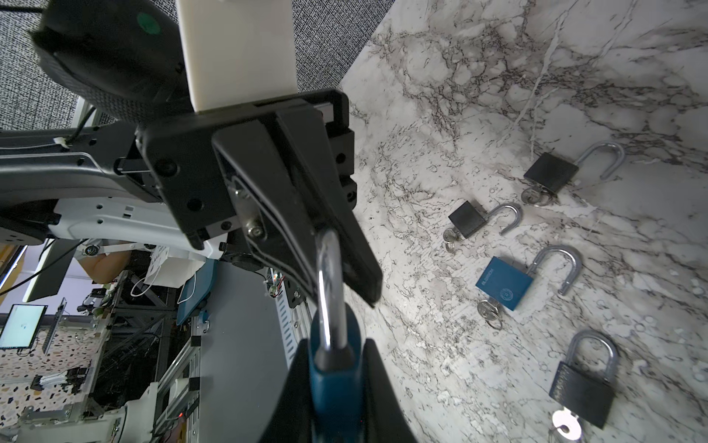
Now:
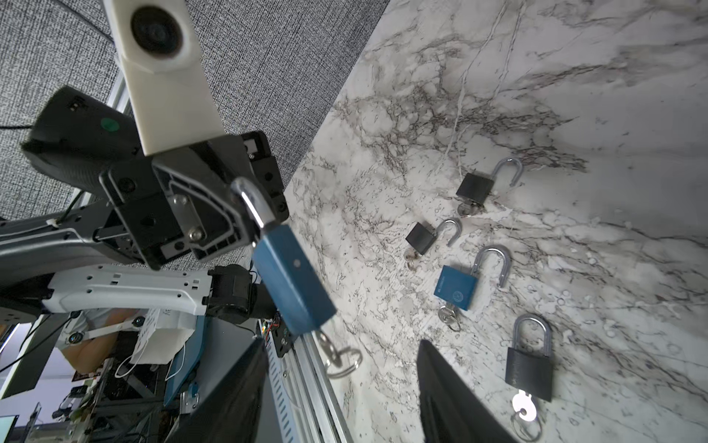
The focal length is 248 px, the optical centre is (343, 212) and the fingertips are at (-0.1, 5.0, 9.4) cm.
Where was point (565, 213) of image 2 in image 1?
[672, 226]
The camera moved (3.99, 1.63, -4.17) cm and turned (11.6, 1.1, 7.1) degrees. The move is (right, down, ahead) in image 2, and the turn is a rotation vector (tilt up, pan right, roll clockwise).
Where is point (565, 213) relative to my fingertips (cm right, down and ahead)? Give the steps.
Same point in image 1: (672, 226)
Lens distortion: small
With the camera's turn undone = (672, 226) rotated by (-11.6, -1.1, -7.1) degrees = (666, 236)
Parallax in x = 666 − 565 = 101 px
Pixels from centre = 666 − 343 = 323 px
Depth = (focal length × move right − pixels from centre × move ahead) ÷ parallax = (248 × 3.99 − 323 × (-4.17)) ÷ 101 = (989.52 − (-1346.91)) ÷ 101 = 2336.43 ÷ 101 = 23.1 cm
Right of the camera = (x − centre x) × depth ÷ focal length = (565 − 343) × 23.1 ÷ 248 = 20.7 cm
Down from the camera = (y − centre y) × depth ÷ focal length = (213 − 212) × 23.1 ÷ 248 = 0.1 cm
From the fingertips = (right, down, depth) − fingertips = (20.7, 0.1, 23.1) − (-0.1, 5.0, 9.4) = (20.8, -4.9, 13.7) cm
If I closed now, would that point be between the fingertips? no
